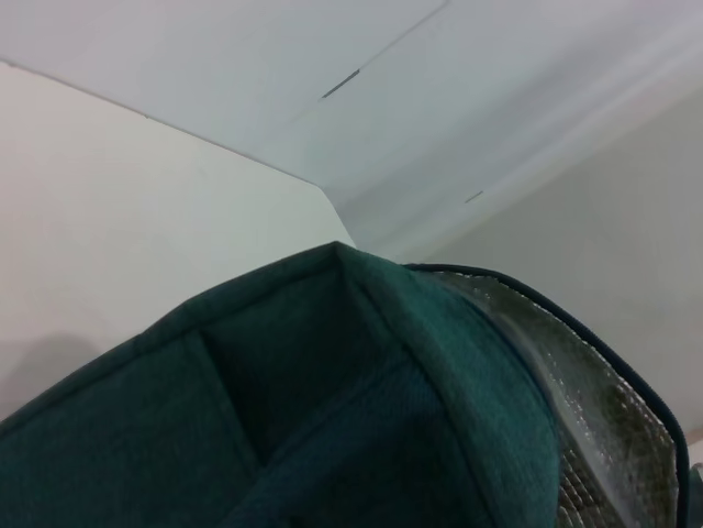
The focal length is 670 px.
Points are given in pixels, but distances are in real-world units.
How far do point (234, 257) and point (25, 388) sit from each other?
0.873 ft

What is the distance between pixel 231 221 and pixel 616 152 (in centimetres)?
130.6

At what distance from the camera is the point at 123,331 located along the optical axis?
1.227 feet

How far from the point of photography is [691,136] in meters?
1.57

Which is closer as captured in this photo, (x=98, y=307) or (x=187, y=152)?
(x=98, y=307)

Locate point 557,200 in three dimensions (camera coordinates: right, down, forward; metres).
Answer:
(0.527, -0.164, 1.663)

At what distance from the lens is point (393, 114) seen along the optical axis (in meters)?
0.77

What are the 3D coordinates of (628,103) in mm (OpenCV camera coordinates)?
(549, -315, 1306)

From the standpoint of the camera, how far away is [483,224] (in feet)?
5.60

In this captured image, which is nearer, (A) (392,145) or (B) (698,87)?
(A) (392,145)

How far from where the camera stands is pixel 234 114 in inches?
23.52

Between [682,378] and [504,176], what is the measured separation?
2.347 ft

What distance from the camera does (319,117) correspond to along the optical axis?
0.68m

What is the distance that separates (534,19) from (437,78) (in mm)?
117

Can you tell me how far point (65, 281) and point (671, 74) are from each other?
121.4 centimetres

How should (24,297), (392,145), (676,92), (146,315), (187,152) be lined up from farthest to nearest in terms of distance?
(676,92) > (392,145) > (187,152) > (146,315) > (24,297)

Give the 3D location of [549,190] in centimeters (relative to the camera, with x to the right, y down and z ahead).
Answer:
(50.9, -18.9, 166.6)

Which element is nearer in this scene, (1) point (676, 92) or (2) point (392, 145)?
(2) point (392, 145)

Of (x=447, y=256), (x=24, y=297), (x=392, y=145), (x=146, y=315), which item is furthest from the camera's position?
(x=447, y=256)

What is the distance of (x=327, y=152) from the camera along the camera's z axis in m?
0.78

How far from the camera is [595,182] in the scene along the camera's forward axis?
163.7cm

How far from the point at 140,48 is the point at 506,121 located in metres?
0.67

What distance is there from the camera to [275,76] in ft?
1.86
